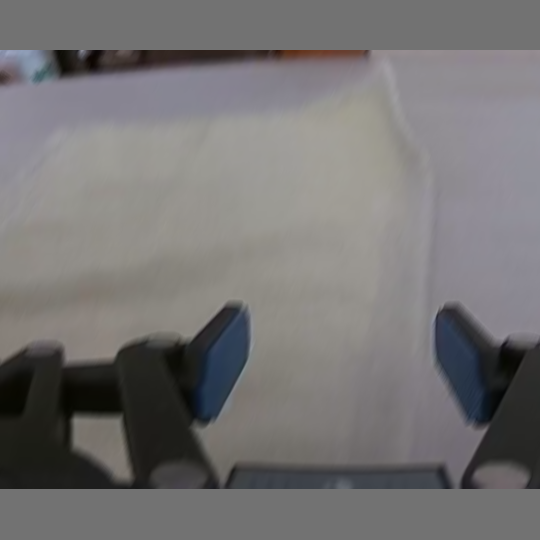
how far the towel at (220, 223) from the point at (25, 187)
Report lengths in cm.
Roughly 16.0 cm
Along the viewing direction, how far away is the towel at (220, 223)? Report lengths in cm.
Roughly 27.2 cm
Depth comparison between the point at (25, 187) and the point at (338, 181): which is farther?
The point at (25, 187)
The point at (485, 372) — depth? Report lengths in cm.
Roughly 9.2 cm
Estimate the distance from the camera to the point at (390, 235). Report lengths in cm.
Roughly 24.0 cm
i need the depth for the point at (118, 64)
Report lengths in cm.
Roughly 222.7 cm
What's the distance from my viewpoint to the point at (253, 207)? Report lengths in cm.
Roughly 27.5 cm
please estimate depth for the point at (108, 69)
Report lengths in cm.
Roughly 223.2 cm
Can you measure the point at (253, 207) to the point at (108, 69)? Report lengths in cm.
Roughly 224.4 cm
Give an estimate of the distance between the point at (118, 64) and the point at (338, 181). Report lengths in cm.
Roughly 223.9 cm
